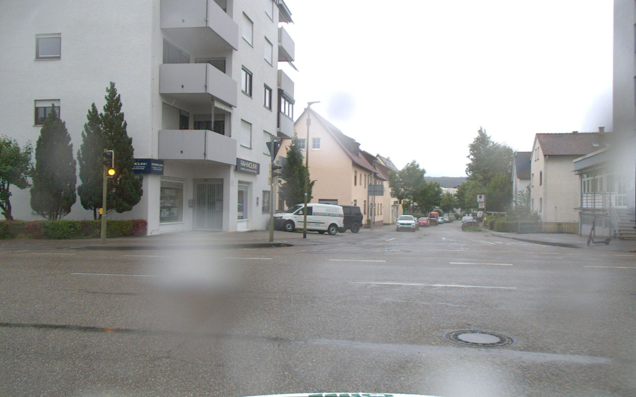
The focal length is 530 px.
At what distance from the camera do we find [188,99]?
24862mm

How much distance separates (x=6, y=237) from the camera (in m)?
19.3

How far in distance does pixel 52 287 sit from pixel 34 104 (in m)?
16.9

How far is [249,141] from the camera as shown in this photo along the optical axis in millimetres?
29671

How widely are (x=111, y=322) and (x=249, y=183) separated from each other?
23616mm

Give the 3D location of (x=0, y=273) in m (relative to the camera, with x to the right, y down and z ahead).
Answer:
(-6.83, 1.58, 11.32)

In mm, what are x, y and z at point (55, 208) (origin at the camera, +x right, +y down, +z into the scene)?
(-10026, 481, 20006)

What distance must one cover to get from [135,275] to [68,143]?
11.3 m

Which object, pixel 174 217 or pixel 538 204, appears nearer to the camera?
pixel 174 217

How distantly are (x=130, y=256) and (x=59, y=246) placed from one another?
15.8 feet

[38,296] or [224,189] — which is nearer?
[38,296]

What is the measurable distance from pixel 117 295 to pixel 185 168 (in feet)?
58.4

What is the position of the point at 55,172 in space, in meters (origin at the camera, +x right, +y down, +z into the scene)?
(-9.80, -0.80, 19.61)

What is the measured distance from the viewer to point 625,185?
105ft

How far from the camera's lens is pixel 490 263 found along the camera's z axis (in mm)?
12613

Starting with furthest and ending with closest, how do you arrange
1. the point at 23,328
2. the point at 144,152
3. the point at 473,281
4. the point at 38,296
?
the point at 144,152
the point at 473,281
the point at 38,296
the point at 23,328

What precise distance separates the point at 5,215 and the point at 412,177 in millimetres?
47571

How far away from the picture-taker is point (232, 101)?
25822 mm

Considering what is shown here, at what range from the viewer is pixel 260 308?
7.51 m

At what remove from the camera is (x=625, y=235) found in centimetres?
2635

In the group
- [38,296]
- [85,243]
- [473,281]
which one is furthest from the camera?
[85,243]

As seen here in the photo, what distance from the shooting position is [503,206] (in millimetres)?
77996

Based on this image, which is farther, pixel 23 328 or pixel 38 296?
pixel 38 296
